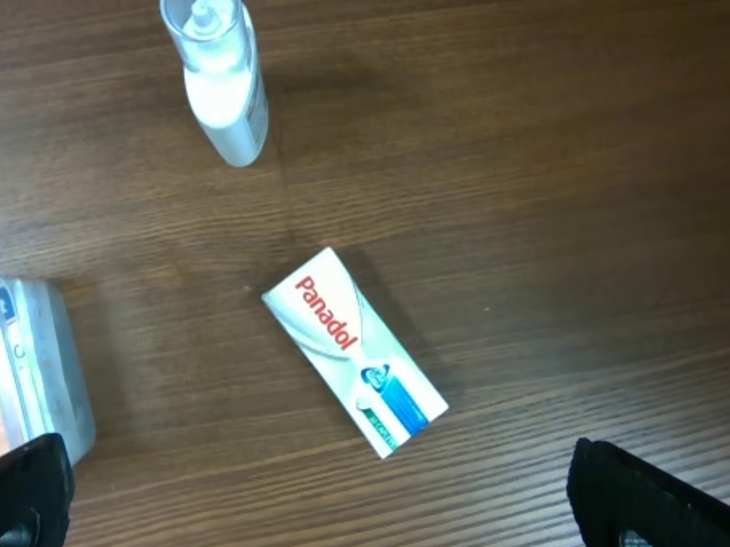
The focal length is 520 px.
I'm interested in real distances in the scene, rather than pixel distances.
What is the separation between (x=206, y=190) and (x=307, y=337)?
0.114 meters

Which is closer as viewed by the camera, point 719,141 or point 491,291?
point 491,291

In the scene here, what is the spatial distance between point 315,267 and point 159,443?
14.7cm

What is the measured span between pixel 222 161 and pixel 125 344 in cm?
12.9

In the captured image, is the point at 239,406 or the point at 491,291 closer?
the point at 239,406

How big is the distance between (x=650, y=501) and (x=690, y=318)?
13.18 inches

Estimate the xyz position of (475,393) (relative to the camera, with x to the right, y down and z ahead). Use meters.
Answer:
(0.071, 0.077, 0.340)

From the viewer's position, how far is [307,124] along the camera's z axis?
331 mm

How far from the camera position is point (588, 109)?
355mm

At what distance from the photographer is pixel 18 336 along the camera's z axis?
254 millimetres

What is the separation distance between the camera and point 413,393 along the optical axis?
0.308 m

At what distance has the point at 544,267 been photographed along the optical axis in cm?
34.8

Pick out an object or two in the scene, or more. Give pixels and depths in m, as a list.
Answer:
- Panadol box (355, 352): 0.301 m

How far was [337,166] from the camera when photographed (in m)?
0.333

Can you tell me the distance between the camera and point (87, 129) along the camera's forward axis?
0.314 meters

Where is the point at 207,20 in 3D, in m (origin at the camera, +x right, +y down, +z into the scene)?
(-0.061, -0.098, 0.196)

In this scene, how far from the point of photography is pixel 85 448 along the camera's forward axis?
29.3 centimetres

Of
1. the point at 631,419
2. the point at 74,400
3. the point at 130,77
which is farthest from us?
the point at 631,419
